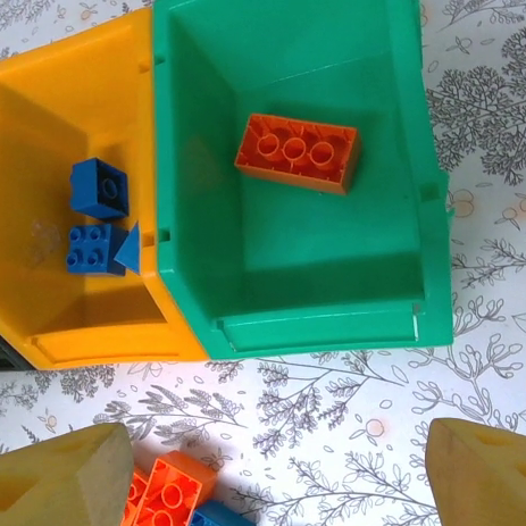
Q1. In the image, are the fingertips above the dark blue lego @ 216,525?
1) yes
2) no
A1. 1

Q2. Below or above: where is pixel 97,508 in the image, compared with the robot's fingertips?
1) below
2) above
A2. 1

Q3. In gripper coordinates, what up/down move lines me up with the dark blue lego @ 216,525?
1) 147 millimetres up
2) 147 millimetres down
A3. 2

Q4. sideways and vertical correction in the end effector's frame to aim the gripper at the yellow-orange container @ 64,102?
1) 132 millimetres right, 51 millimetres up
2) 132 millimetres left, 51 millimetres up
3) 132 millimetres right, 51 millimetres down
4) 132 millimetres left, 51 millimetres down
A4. 2

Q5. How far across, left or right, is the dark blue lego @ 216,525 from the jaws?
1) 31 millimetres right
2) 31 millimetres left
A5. 2

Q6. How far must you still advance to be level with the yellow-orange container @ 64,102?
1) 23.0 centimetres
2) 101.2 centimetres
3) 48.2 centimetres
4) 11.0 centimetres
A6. 1

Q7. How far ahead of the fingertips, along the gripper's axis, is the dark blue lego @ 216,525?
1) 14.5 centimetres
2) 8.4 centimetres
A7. 2

